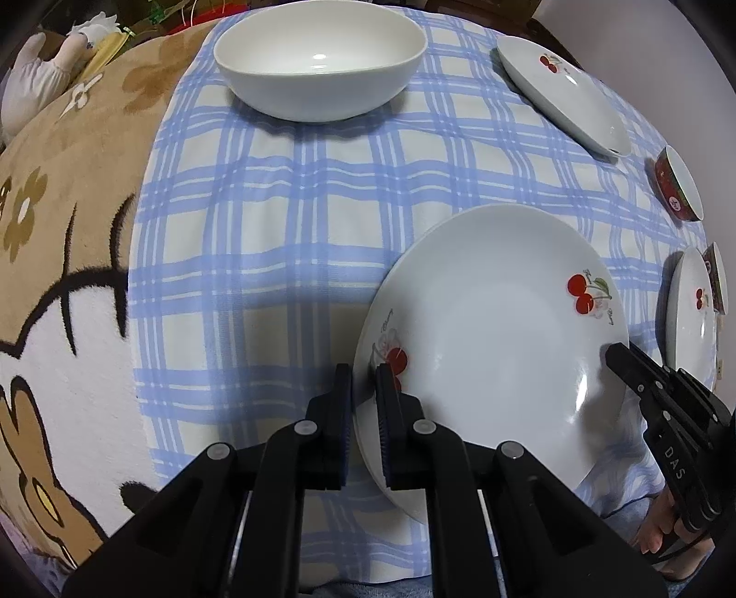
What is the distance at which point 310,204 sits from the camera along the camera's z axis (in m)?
0.140

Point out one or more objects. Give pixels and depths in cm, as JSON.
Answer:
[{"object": "cherry-print plate", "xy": [497, 331], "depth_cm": 14.8}, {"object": "blue-checked cloth", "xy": [285, 239], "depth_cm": 13.5}, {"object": "plain white bowl", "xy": [319, 60], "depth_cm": 15.6}]

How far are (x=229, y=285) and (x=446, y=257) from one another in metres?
0.108

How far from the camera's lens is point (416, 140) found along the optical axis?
0.159 metres

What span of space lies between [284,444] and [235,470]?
1.7 centimetres

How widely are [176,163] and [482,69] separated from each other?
0.264 meters

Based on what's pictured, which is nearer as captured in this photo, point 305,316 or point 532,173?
point 305,316

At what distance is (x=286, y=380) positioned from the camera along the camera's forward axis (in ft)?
0.416

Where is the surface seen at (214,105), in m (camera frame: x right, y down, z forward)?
(-0.104, -0.135, 0.142)

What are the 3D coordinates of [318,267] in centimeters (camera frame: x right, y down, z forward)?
(-2.2, -1.5, 13.4)

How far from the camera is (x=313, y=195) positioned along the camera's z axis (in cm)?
14.1

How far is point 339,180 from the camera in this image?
0.147m

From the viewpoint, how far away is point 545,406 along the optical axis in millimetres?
145

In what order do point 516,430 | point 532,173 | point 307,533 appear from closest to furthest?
point 307,533, point 516,430, point 532,173

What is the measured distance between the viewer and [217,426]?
0.120 m

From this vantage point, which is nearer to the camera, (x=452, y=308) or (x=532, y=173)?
(x=452, y=308)

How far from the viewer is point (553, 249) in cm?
14.2

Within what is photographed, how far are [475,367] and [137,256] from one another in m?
0.205
